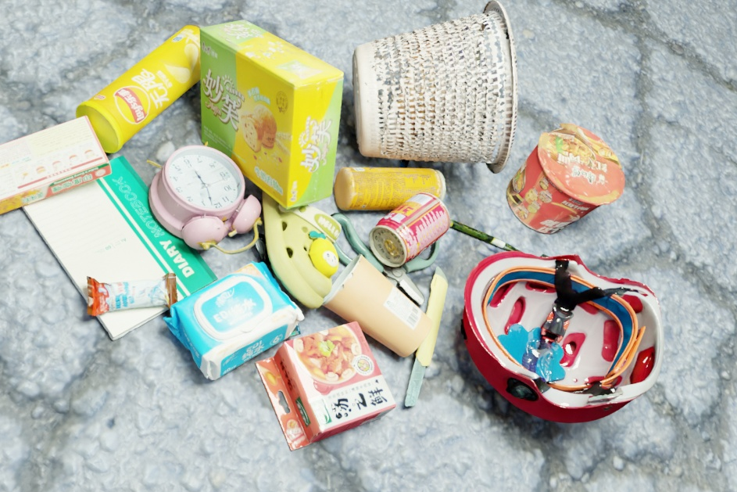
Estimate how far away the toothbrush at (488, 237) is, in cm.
102.2
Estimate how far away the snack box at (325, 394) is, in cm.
82.9
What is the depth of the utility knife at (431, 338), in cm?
91.3
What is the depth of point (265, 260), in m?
0.87
